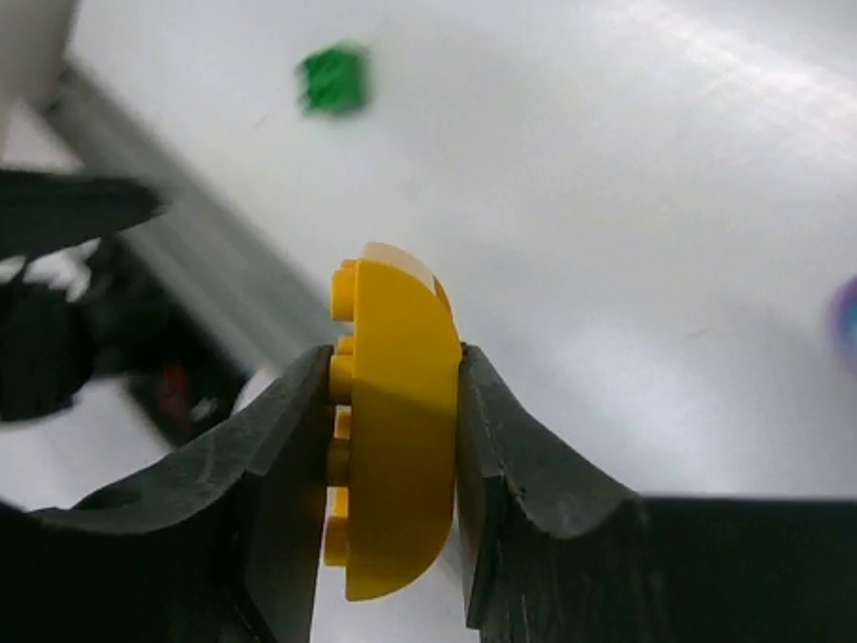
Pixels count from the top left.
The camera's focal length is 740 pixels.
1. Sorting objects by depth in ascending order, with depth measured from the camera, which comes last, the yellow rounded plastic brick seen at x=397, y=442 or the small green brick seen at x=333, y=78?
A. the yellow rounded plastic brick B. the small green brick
B. the small green brick
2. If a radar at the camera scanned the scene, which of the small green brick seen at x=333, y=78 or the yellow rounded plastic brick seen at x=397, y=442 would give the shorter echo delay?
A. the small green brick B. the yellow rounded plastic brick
B. the yellow rounded plastic brick
